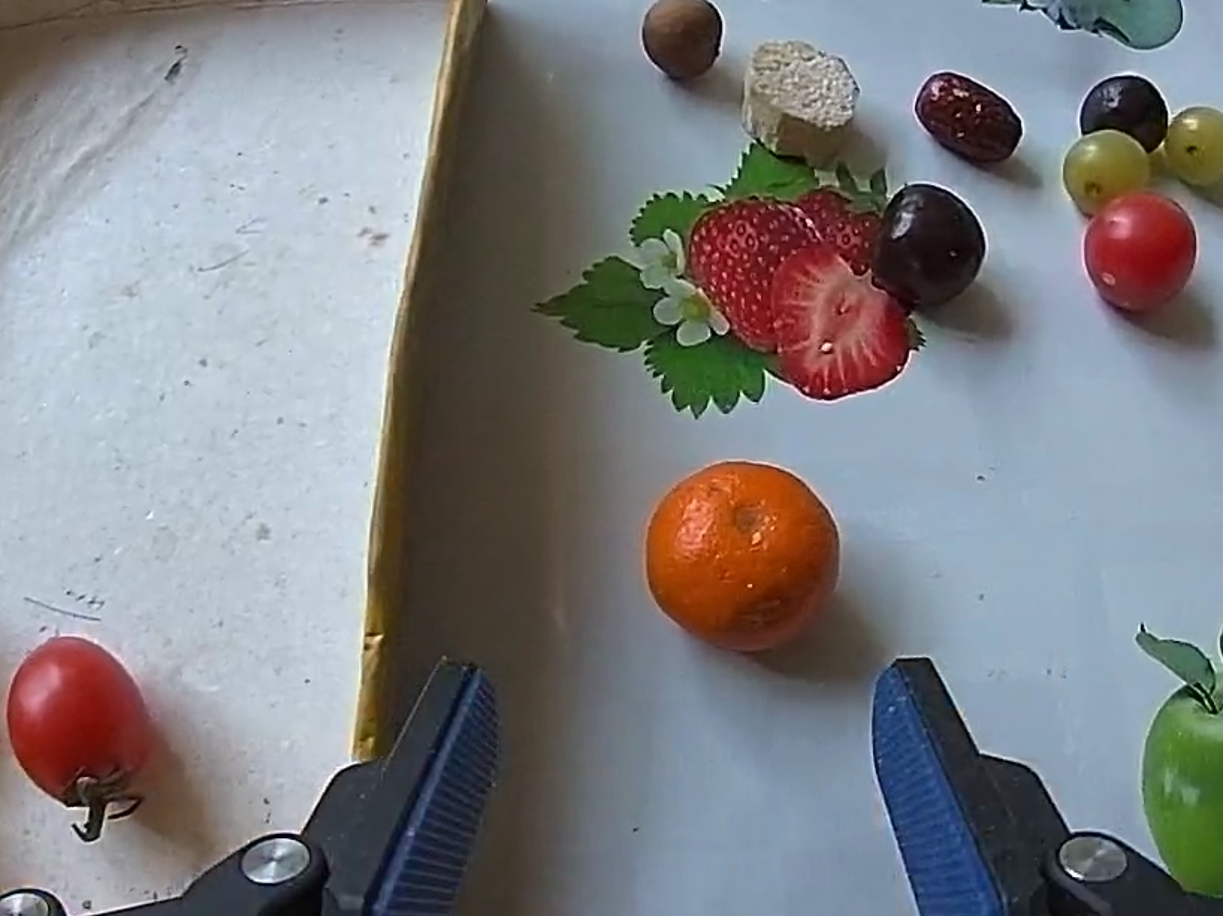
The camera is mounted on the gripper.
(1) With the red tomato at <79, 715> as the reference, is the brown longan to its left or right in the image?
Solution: right
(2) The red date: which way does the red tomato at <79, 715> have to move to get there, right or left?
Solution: right
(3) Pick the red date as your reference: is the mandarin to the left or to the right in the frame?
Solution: left
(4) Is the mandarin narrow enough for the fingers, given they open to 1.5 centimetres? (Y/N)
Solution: N
